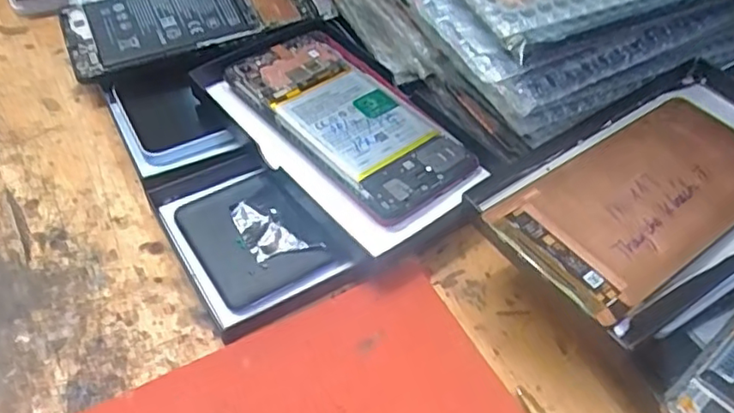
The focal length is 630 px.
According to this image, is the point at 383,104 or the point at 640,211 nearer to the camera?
the point at 640,211

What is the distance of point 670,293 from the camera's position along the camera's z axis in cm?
26.2

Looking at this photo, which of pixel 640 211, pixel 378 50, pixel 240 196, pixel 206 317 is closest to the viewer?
pixel 640 211

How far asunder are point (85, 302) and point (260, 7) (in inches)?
8.90

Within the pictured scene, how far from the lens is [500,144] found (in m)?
0.36

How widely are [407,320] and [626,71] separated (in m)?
0.17

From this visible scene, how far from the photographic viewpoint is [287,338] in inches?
11.97

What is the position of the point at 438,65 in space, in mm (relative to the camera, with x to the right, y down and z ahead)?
(43, -85, 378)

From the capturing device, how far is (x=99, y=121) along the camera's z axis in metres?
0.40

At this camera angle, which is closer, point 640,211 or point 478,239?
point 640,211

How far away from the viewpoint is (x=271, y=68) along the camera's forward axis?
38.9cm

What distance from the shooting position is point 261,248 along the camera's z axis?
0.33 meters

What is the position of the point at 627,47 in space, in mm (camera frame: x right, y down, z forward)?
(131, -80, 315)

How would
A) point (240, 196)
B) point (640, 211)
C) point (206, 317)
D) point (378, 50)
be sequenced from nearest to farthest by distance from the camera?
point (640, 211) < point (206, 317) < point (240, 196) < point (378, 50)

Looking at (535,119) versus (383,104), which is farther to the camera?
(383,104)

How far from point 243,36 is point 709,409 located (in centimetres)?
33.5

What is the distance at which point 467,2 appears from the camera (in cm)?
29.8

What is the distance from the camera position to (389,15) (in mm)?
396

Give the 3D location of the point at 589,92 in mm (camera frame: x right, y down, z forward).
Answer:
(117, -60, 330)

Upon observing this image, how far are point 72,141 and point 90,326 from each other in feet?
0.44

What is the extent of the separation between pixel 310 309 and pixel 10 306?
148mm

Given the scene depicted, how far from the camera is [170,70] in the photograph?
40.5cm

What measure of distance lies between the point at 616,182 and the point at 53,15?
395mm
